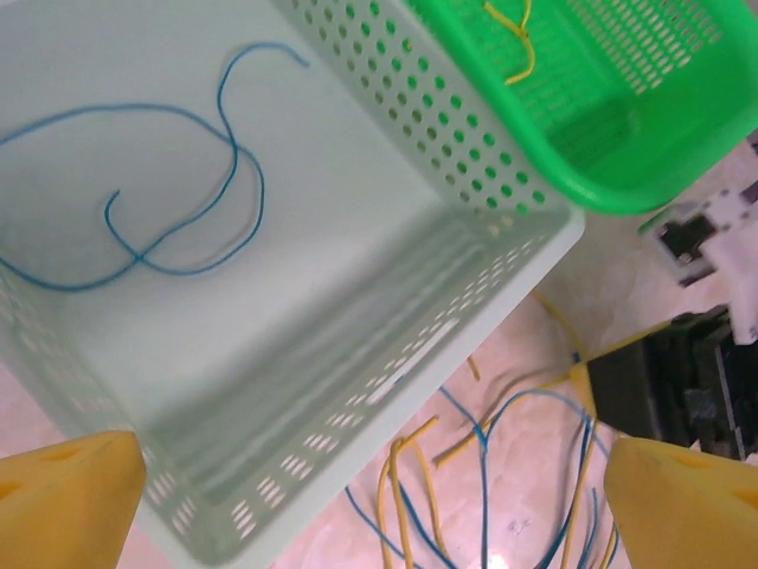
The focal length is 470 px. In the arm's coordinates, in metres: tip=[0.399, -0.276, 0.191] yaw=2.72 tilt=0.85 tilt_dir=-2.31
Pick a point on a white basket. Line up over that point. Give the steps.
White basket: at (254, 373)
Going straight down, the gripper lands at: (267, 456)
Offset right in the image ≈ -0.011 m
Offset up in the image ≈ 0.043 m
Image right, in the arm's axes = (cos(yaw), sin(yaw)) = (cos(2.72), sin(2.72)) = (-0.912, 0.409)
Image up, in the arm's axes = (-sin(yaw), cos(yaw)) = (-0.409, -0.912)
Move = offset right × image right + offset up × image up = -0.011 × (-0.912, 0.409) + 0.043 × (-0.409, -0.912) = (-0.008, -0.044) m
Goal = tip + move = (0.399, -0.276) + (-0.008, -0.044) = (0.391, -0.320) m
Distance to move = √((-0.008)² + (-0.044)²) = 0.045 m
Lined up before moving (within 0.02 m)? 0.045 ≥ 0.02, so no
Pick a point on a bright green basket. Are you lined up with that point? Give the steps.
Bright green basket: at (637, 95)
Going straight down, the gripper lands at: (267, 456)
Offset right in the image ≈ 0.295 m
Offset up in the image ≈ 0.301 m
Image right, in the arm's axes = (cos(yaw), sin(yaw)) = (cos(2.72), sin(2.72)) = (-0.912, 0.409)
Image up, in the arm's axes = (-sin(yaw), cos(yaw)) = (-0.409, -0.912)
Move = offset right × image right + offset up × image up = 0.295 × (-0.912, 0.409) + 0.301 × (-0.409, -0.912) = (-0.392, -0.154) m
Goal = tip + move = (0.399, -0.276) + (-0.392, -0.154) = (0.007, -0.430) m
Distance to move = √((-0.392)² + (-0.154)²) = 0.421 m
Lined up (within 0.02 m)? 0.421 ≥ 0.02, so no
